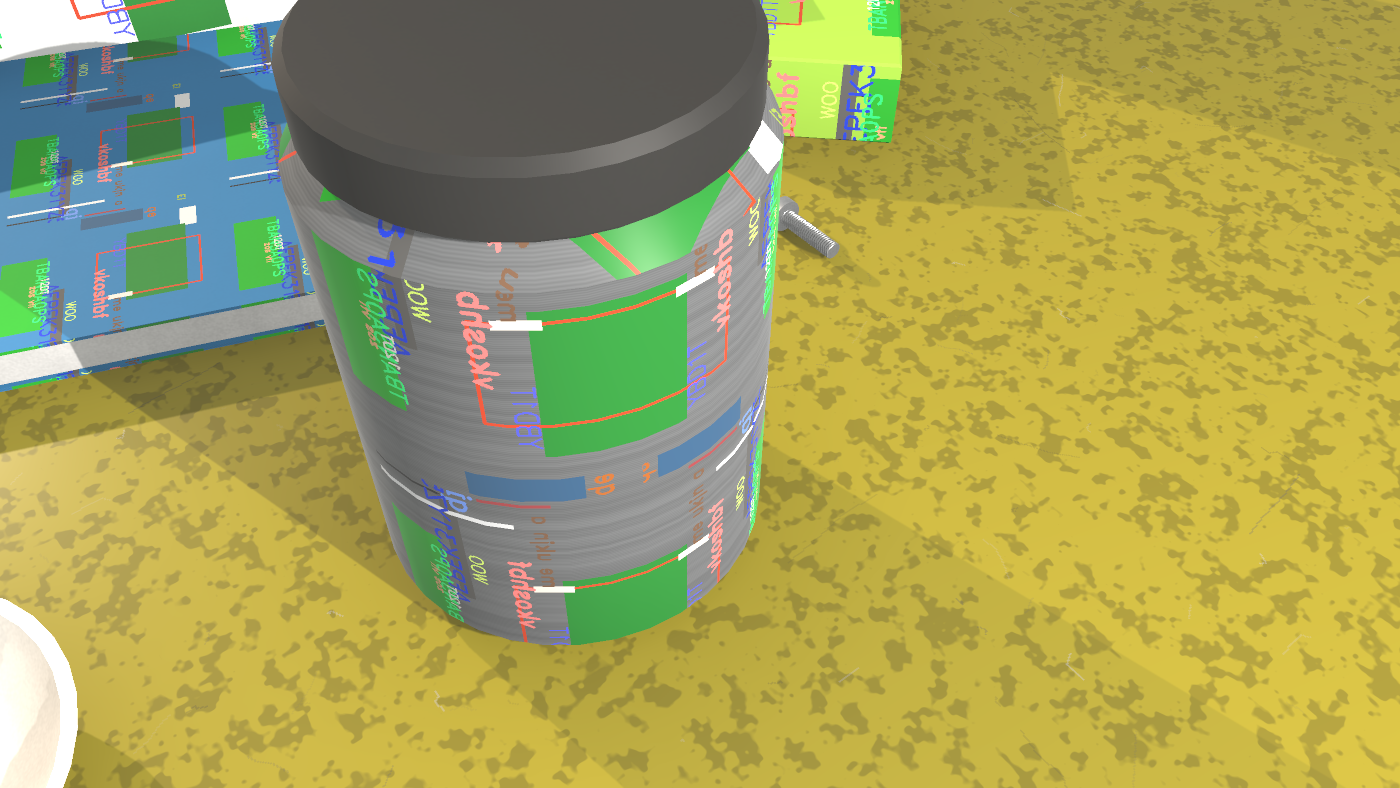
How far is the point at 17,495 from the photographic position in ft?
0.91

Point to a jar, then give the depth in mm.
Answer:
(544, 289), 172 mm

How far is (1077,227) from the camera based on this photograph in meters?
0.35

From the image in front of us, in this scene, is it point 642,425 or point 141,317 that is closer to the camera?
point 642,425

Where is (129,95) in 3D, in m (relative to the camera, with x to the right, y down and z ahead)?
(-0.176, -0.092, 0.366)

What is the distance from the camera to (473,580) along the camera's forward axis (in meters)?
0.23

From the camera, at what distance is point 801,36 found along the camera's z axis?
14.29 inches

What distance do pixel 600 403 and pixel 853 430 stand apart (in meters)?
0.11

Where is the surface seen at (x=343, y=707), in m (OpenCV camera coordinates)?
(-0.072, 0.063, 0.240)

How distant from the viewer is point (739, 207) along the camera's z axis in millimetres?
185

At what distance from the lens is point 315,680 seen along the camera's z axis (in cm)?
24.4

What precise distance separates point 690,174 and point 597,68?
0.85 inches

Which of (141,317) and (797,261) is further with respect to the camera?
(797,261)

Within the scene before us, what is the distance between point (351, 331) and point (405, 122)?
0.136ft

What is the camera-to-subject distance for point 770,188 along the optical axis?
7.57 inches

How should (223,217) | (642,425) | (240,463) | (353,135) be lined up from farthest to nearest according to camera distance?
1. (223,217)
2. (240,463)
3. (642,425)
4. (353,135)

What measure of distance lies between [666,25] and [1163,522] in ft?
0.55

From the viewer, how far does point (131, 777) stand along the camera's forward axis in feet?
0.75
